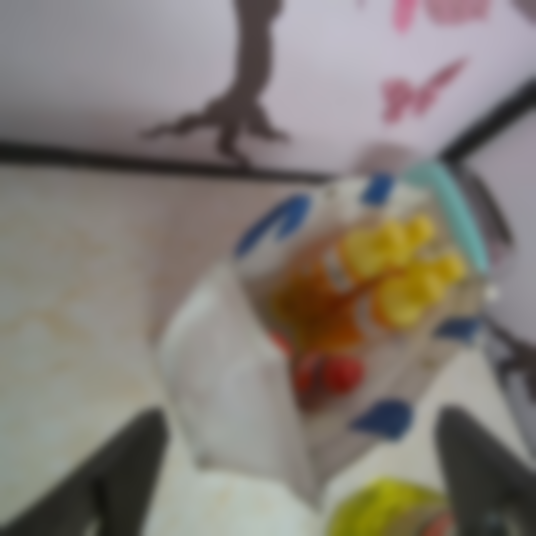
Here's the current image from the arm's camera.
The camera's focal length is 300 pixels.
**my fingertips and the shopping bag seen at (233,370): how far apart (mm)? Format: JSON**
{"answer_mm": 144}

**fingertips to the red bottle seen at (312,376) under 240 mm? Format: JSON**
{"answer": true}

